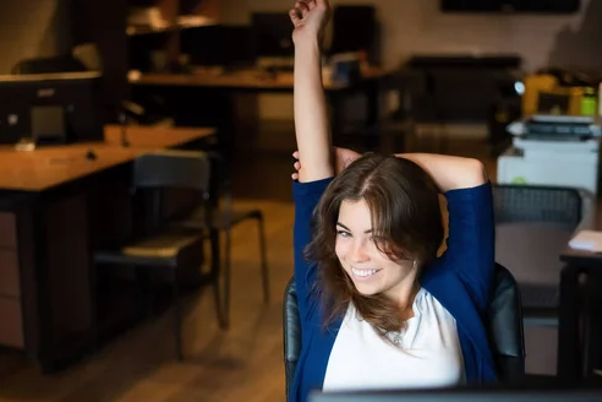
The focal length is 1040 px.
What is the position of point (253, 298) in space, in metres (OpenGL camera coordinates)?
(-0.24, -0.49, -5.19)

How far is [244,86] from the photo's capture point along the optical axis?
7.81 metres

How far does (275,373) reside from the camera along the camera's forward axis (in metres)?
4.21

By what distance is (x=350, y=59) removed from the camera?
7948 millimetres

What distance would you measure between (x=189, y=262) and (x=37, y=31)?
111 inches

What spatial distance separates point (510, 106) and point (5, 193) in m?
5.82

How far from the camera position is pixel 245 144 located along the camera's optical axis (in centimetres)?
998

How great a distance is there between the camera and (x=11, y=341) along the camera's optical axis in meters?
4.23

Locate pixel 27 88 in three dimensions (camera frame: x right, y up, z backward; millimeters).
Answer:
(-1325, 542, -4997)

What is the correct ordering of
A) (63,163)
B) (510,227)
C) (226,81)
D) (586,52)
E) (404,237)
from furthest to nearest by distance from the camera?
(586,52) > (226,81) > (63,163) > (510,227) > (404,237)

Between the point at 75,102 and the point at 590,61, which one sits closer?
the point at 75,102

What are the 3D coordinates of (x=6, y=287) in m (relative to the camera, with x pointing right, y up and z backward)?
(-1.19, -0.35, -4.18)

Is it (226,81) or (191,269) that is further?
(226,81)

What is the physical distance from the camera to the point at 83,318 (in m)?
4.44

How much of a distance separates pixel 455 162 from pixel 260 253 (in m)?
4.21

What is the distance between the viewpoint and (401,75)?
851cm

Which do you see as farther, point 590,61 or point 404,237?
point 590,61

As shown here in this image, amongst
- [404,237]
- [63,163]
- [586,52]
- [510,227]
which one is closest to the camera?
[404,237]

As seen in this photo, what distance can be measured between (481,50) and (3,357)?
6.98 meters

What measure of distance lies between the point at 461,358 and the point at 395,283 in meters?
0.18

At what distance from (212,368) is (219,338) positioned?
35cm

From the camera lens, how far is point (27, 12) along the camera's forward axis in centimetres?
712

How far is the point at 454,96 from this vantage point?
8.95 m
